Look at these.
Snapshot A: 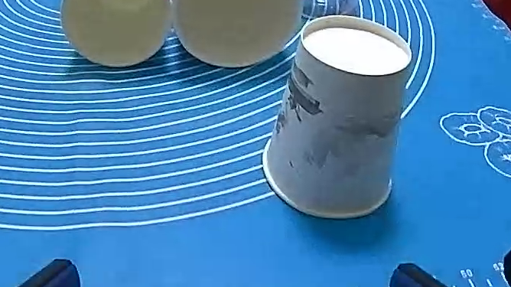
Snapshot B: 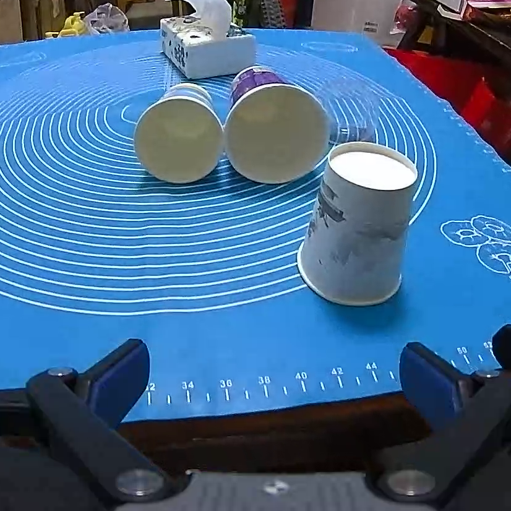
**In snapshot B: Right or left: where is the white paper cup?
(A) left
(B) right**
B

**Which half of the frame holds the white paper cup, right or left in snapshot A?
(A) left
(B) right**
B

